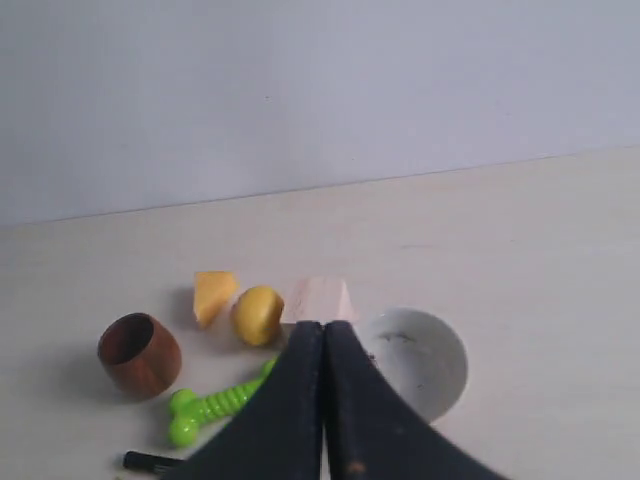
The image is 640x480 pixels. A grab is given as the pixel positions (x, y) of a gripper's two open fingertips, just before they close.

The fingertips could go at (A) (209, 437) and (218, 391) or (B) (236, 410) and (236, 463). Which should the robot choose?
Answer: A

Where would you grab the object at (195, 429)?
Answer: [[211, 438], [214, 389]]

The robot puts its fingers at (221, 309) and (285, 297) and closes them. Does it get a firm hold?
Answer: No

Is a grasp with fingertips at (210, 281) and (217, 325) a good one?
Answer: No

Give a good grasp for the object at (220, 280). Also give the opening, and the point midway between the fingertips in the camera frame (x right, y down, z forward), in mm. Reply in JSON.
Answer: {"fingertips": [[186, 307], [242, 297]], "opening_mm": 77, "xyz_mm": [-134, 104, 632]}

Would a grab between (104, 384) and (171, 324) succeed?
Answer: Yes

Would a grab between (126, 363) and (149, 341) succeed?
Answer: No

